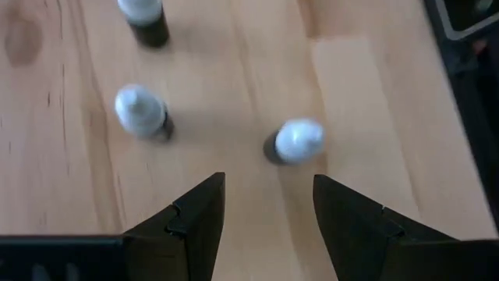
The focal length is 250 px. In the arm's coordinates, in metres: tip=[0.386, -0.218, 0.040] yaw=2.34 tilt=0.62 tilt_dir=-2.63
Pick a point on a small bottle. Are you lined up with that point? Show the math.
Small bottle: pixel (146, 15)
Where the gripper would land, going straight down: (258, 191)
Offset right in the picture ≈ -0.059 m
Offset up in the picture ≈ 0.074 m
Picture right, in the arm's axes = (cos(yaw), sin(yaw)) = (cos(2.34), sin(2.34)) = (-0.696, 0.718)
Picture up, in the arm's axes = (-sin(yaw), cos(yaw)) = (-0.718, -0.696)
Move = offset right * picture right + offset up * picture up = -0.059 * (-0.696, 0.718) + 0.074 * (-0.718, -0.696) = (-0.012, -0.094) m
New position = tip + move = (0.386, -0.218) + (-0.012, -0.094) = (0.374, -0.312) m
Length of the move = sqrt((-0.012)^2 + (-0.094)^2) = 0.095 m
Lined up (within 0.02 m)? 0.095 >= 0.02, so no
